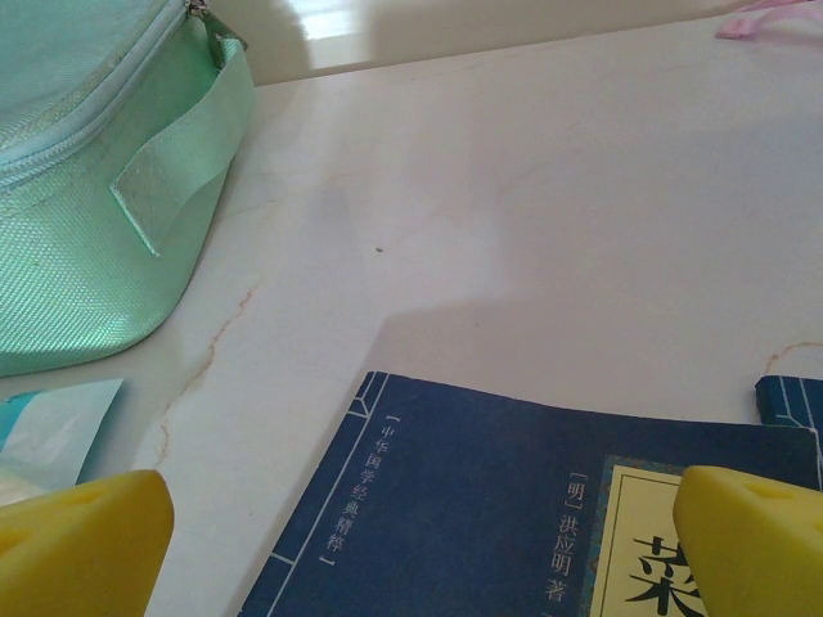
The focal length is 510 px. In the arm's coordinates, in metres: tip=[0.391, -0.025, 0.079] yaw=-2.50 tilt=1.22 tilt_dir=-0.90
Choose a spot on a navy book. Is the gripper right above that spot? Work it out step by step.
Navy book: pixel (490, 513)
Spot straight below the gripper: (439, 578)
Gap right in the image ~ 0.015 m
Gap up in the image ~ 0.015 m
Image right, in the arm's axes = (cos(yaw), sin(yaw)) = (cos(-2.50), sin(-2.50)) = (-0.801, -0.598)
Image up, in the arm's axes = (-sin(yaw), cos(yaw)) = (0.598, -0.801)
Move = gap right * image right + gap up * image up = 0.015 * (-0.801, -0.598) + 0.015 * (0.598, -0.801) = (-0.003, -0.021) m
New position = tip + move = (0.391, -0.025) + (-0.003, -0.021) = (0.388, -0.046) m
Distance to move = sqrt((-0.003)**2 + (-0.021)**2) = 0.021 m
Lined up (within 0.02 m)? 0.021 >= 0.02, so no
